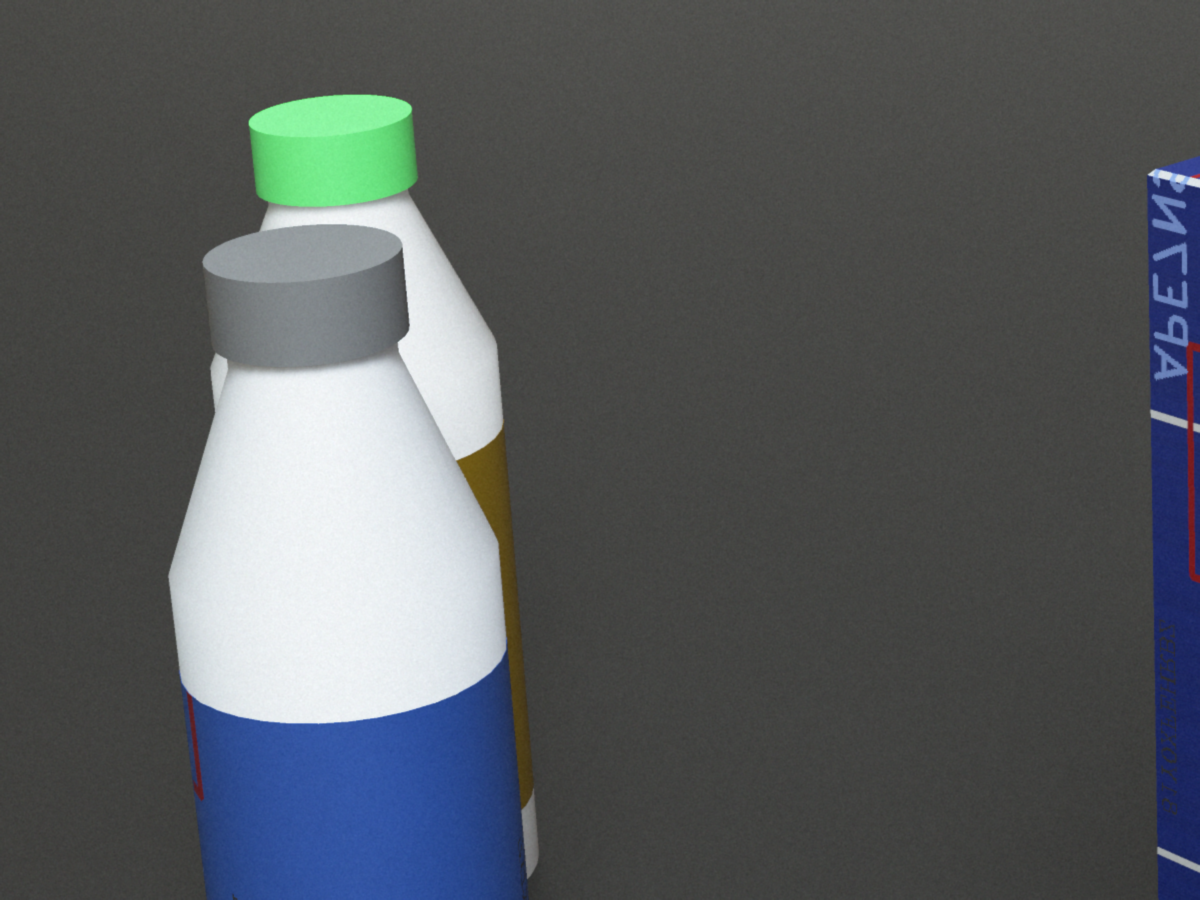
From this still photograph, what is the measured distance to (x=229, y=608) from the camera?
518 millimetres

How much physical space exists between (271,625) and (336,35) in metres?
0.894

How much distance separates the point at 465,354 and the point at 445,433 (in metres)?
0.015

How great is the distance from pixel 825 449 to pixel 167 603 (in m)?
0.179

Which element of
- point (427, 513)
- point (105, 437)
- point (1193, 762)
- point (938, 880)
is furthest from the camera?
point (105, 437)

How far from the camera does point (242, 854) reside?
533 mm

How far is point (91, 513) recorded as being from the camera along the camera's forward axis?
35.04 inches

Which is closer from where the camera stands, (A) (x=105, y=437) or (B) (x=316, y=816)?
(B) (x=316, y=816)

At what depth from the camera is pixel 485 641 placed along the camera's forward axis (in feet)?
1.739

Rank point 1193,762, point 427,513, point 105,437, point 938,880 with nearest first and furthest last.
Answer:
1. point 1193,762
2. point 427,513
3. point 938,880
4. point 105,437

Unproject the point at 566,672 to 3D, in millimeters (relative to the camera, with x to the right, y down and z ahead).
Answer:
(-7, 50, 773)

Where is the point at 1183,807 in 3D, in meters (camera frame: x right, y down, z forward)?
(0.079, 0.049, 0.473)

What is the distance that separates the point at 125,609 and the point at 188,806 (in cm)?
11.4

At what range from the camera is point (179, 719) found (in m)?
0.764

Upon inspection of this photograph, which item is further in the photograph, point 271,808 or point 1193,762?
point 271,808

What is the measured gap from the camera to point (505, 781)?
54.1 cm

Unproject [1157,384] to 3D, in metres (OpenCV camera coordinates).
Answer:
(0.073, -0.009, 0.455)

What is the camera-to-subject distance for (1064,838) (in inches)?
26.79

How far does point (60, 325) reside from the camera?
41.13 inches

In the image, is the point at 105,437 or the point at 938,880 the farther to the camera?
the point at 105,437

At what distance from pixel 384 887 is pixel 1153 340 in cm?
15.3

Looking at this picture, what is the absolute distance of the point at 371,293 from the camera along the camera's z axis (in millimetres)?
512

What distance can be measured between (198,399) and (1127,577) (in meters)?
0.291
